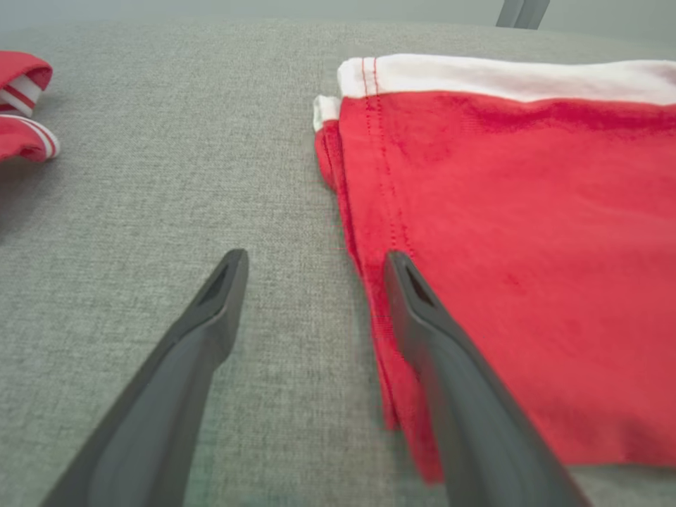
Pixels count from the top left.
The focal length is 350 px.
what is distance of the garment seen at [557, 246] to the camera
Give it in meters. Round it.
0.13
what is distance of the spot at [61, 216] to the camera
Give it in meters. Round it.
0.12
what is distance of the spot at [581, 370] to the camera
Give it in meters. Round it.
0.11
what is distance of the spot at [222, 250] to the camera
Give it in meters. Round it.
0.12
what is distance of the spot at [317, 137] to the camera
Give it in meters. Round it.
0.15
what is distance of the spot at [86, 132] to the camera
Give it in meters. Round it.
0.15
